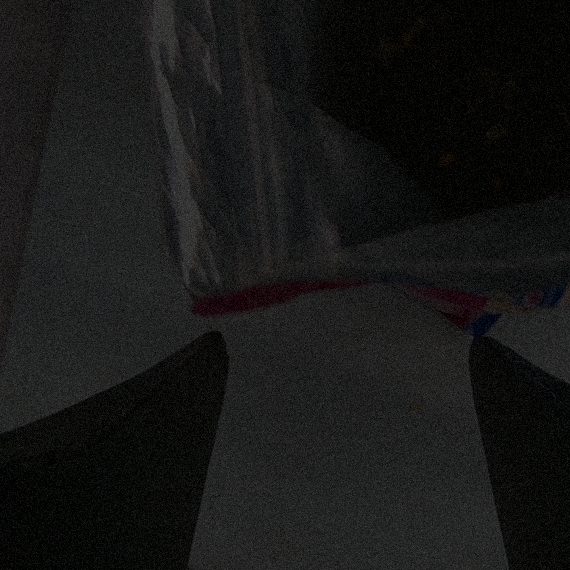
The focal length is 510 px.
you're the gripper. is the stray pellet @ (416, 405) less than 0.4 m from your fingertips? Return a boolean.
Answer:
true
